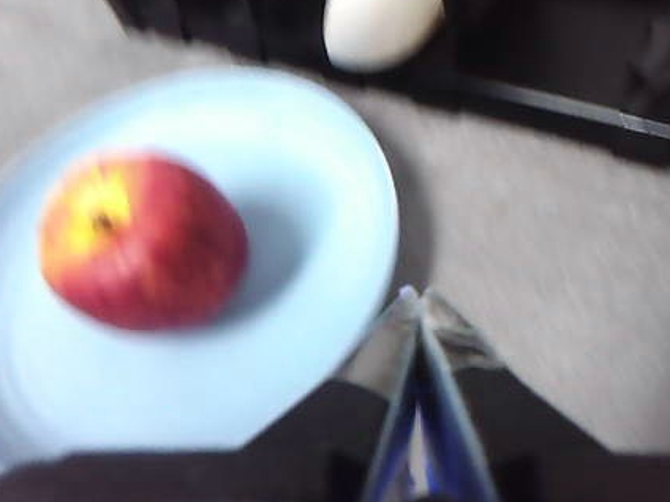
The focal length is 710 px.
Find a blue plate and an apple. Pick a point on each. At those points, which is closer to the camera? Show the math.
Blue plate: at (33, 379), depth: about 28.8 cm
Apple: at (143, 242), depth: about 24.3 cm
Compare the depths: 24.3 < 28.8
Answer: apple
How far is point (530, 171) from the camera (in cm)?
31.9
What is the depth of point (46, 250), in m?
0.254
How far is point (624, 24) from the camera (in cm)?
35.8
